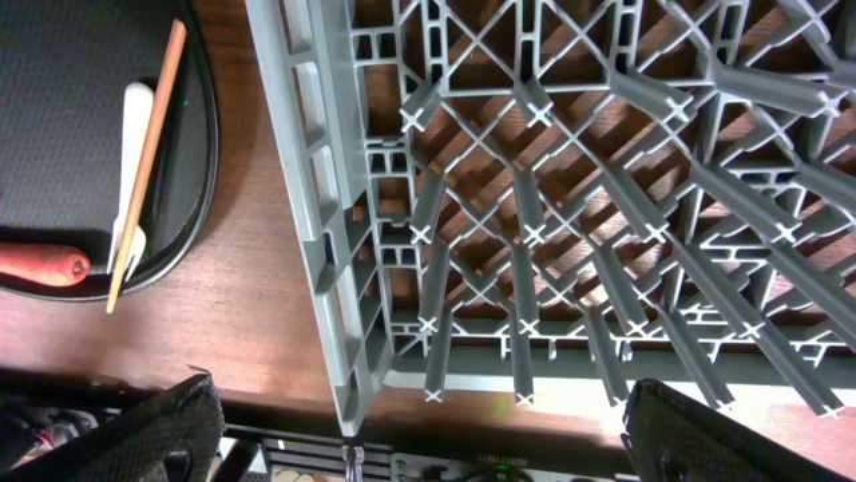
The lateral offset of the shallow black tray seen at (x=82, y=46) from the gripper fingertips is twenty-two centimetres left.
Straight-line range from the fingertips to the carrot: thirty-seven centimetres.
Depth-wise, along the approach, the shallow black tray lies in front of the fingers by twenty-three centimetres.
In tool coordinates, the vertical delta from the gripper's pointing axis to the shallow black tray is seven centimetres up.
